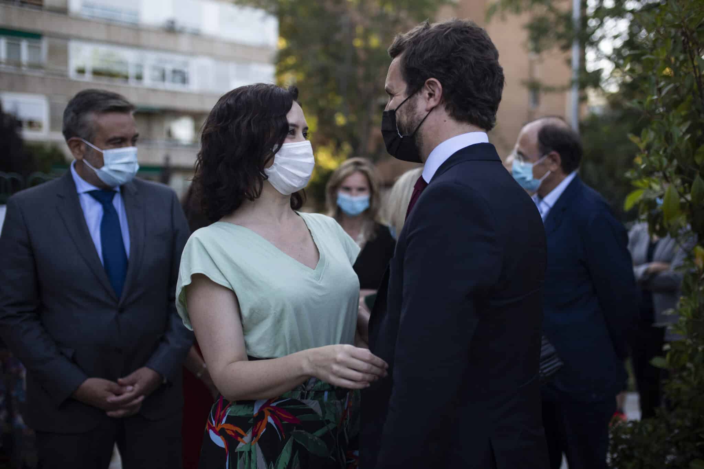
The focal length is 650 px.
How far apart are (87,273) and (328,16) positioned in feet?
78.6

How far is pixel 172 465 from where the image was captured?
344 cm

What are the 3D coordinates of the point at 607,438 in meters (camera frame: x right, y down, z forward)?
(1.38, 1.10, 3.50)

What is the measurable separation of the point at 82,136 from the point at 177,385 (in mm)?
1478

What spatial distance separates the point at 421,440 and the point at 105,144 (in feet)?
8.70

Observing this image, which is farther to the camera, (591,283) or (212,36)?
(212,36)

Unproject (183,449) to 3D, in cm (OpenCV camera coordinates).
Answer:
(-107, 137, 414)

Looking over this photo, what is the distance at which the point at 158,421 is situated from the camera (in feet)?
11.1

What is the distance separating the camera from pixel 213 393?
392 centimetres

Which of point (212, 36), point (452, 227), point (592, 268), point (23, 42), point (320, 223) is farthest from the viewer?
point (212, 36)

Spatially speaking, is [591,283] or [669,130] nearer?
[669,130]

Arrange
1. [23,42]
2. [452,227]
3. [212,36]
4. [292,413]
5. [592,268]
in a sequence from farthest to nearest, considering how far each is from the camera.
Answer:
1. [212,36]
2. [23,42]
3. [592,268]
4. [292,413]
5. [452,227]

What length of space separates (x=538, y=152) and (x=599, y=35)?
22.5ft

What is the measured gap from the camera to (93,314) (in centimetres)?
323

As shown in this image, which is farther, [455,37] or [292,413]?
[292,413]

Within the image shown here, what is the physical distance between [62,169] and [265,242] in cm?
477

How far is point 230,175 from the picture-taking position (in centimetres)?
239

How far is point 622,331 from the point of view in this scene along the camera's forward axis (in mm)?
3545

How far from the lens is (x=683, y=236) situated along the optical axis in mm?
3008

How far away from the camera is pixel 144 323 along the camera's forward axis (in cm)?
338

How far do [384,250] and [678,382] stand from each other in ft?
8.35

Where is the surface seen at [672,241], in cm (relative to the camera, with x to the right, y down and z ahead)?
(263, 5, 533)

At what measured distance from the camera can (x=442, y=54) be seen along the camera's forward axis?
1.96 m
